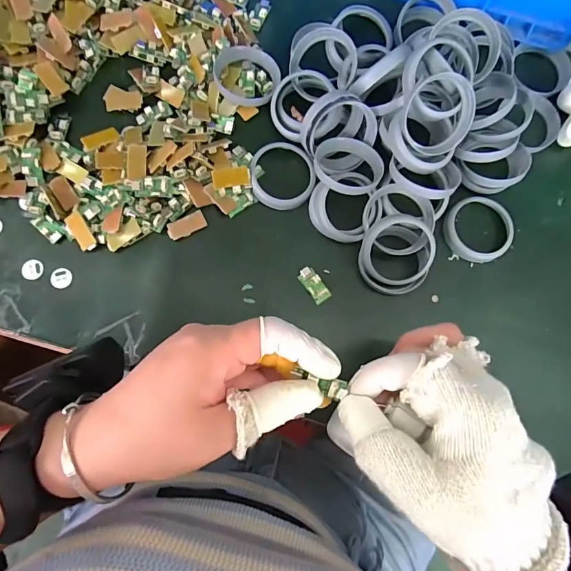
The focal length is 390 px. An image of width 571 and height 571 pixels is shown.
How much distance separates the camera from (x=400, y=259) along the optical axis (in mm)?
343

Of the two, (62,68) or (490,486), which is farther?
(62,68)

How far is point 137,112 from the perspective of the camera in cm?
36.1

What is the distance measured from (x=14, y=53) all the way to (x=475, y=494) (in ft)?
1.61

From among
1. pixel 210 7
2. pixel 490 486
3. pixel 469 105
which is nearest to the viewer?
pixel 490 486

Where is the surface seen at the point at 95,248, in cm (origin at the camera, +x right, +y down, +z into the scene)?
(-16.1, -3.1, 33.2)

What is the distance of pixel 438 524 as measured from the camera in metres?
0.19

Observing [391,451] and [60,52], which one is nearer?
[391,451]

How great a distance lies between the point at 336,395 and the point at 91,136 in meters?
0.31

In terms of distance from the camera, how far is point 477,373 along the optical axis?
0.21 meters

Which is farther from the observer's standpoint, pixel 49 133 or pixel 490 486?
pixel 49 133

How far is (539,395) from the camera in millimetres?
388

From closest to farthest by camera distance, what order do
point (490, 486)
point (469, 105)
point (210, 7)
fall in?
point (490, 486) → point (469, 105) → point (210, 7)

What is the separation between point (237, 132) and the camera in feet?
1.16

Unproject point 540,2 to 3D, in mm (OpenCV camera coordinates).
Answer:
(243, -269, 373)

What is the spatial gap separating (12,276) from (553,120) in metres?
0.51

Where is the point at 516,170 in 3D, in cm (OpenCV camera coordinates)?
(21.1, -10.4, 35.7)

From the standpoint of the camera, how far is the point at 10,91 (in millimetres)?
346

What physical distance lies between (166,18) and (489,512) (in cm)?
45.5

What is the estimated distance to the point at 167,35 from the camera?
1.212 feet

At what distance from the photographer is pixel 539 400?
388 mm

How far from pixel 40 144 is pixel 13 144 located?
2.1 cm

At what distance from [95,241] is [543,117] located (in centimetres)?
43.2
